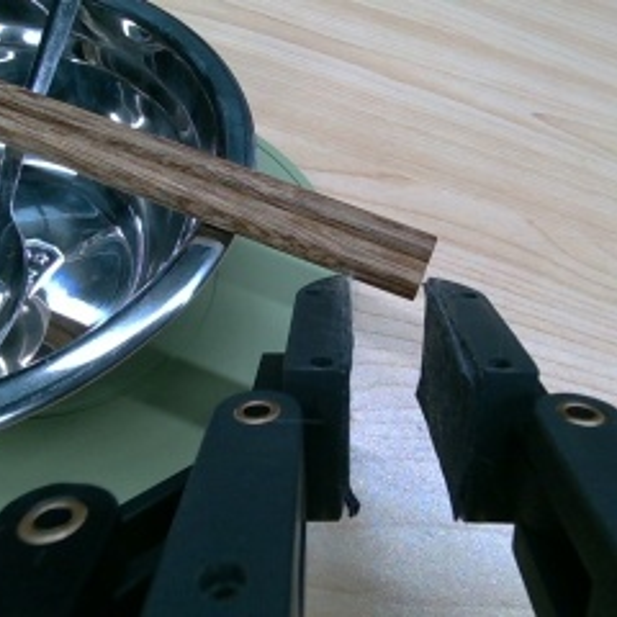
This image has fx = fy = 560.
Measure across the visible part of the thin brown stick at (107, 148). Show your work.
Real span: about 1.1 cm
Endpoints: (97, 179), (117, 123)
Span in pixels = sqrt((117 - 97)^2 + (179 - 123)^2) = 59 px
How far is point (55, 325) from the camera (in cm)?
13.8
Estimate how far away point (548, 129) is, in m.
0.225
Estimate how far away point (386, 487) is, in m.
0.138
